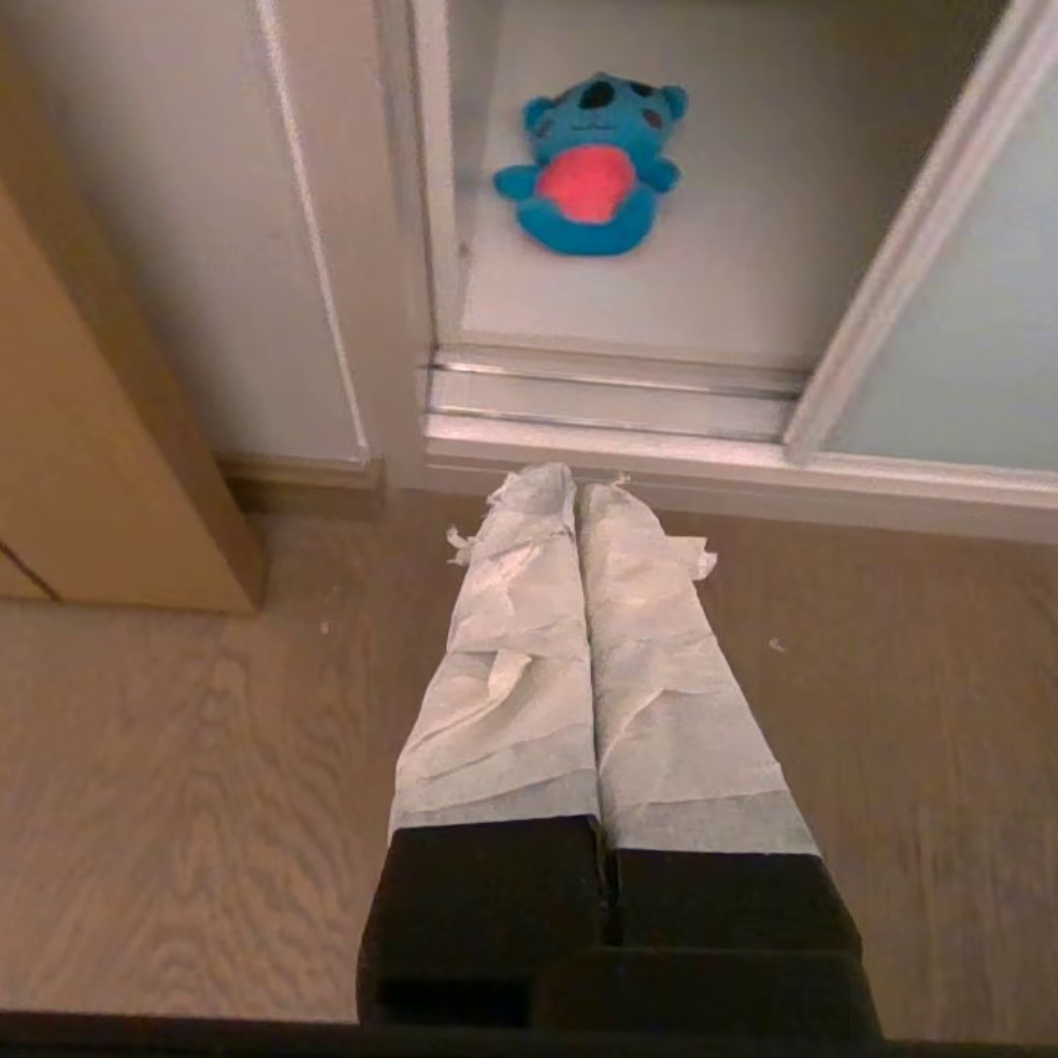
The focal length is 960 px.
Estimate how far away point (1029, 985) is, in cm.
63.4
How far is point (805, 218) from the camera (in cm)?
80.7
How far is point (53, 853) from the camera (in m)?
0.668
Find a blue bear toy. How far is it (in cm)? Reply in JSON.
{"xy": [588, 188], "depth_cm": 74.0}
